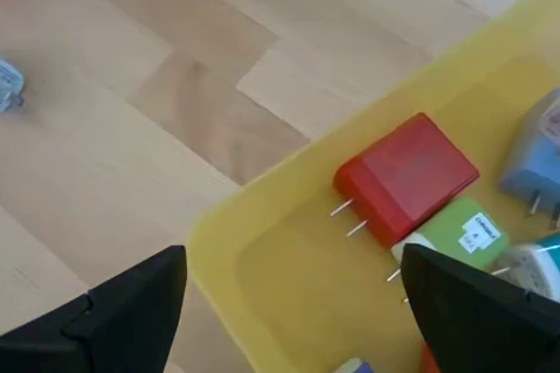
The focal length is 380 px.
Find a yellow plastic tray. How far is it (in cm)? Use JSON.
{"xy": [290, 278], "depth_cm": 20.1}
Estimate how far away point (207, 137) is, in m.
0.224
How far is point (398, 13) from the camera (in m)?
0.247
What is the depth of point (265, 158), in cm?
22.0
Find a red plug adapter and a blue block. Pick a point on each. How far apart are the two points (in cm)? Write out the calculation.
Red plug adapter: at (396, 182), depth ≈ 18.3 cm
Blue block: at (541, 171), depth ≈ 18.0 cm
Difference across the image ≈ 6.9 cm
Depth difference = 18.3 − 18.0 = 0.3 cm
Total distance = √(difference across the image² + depth difference²) = √(6.9² + 0.3²) = 6.9 cm
